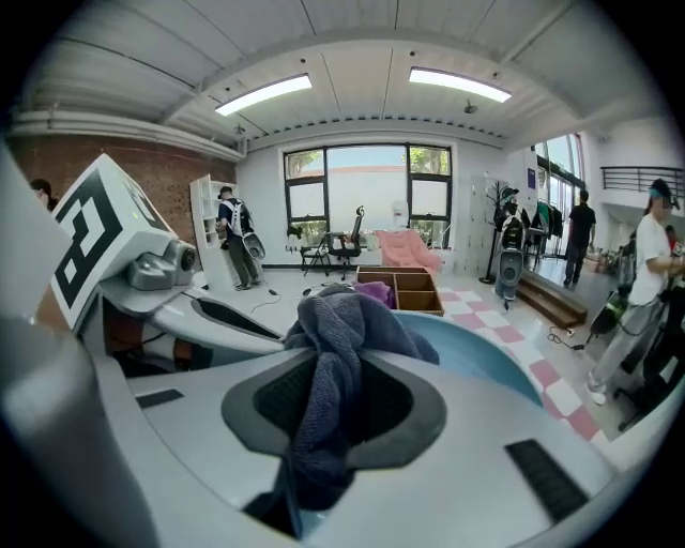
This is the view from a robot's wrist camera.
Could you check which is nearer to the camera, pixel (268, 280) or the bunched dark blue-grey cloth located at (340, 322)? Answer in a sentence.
Looking at pixel (268, 280) and the bunched dark blue-grey cloth located at (340, 322), the camera sits closer to the bunched dark blue-grey cloth located at (340, 322).
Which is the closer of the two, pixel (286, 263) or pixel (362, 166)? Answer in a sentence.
Weighing pixel (286, 263) against pixel (362, 166) for camera distance, the nearer is pixel (362, 166).
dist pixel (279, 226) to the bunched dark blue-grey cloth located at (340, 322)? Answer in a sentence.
As the crow flies, pixel (279, 226) to the bunched dark blue-grey cloth located at (340, 322) is 3.59 m.
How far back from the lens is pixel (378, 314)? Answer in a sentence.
From the viewpoint of this photo, pixel (378, 314) is 0.10 m away.
